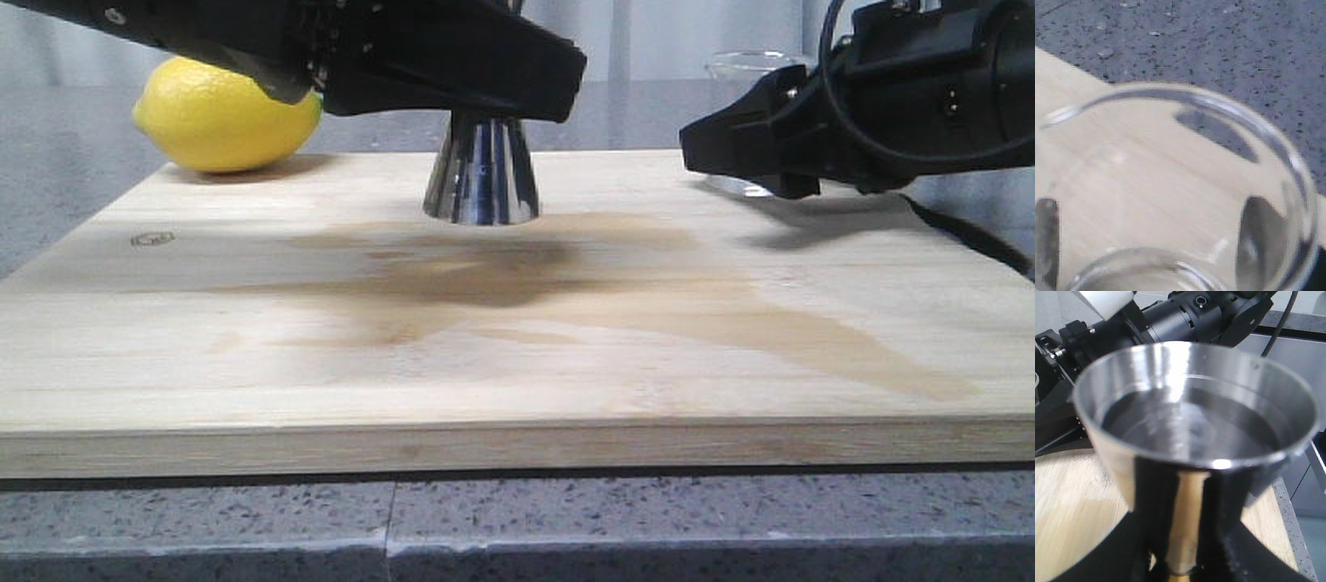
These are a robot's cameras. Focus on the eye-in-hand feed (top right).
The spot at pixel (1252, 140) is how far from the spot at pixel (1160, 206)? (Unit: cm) That's roughly 4.6 cm.
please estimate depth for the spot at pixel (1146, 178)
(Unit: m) It's 0.131 m away.
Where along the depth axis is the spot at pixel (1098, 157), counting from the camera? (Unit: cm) That's 10.8 cm.
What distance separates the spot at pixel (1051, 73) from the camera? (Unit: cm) It's roughly 19.4 cm from the lens.
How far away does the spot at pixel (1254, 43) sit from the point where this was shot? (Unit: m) I'd estimate 0.251 m.
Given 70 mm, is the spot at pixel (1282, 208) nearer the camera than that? no
